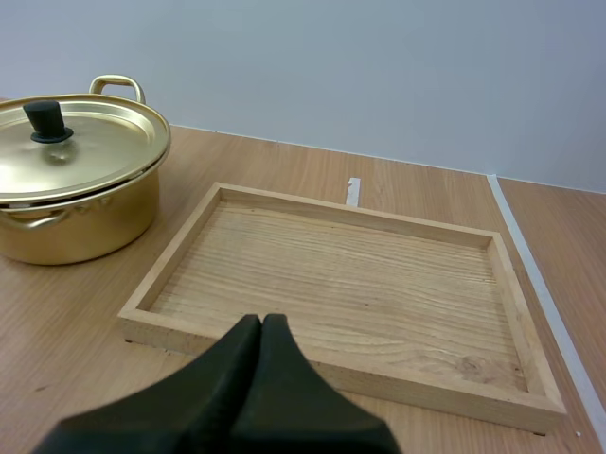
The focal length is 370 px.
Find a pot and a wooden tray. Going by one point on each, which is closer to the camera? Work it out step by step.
Pot: at (76, 218), depth ~ 24.7 cm
Wooden tray: at (322, 274), depth ~ 28.3 cm
Comparison: 24.7 < 28.3
Closer to the camera: pot
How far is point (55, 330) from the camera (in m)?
0.236
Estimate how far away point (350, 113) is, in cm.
43.1
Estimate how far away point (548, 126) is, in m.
0.400
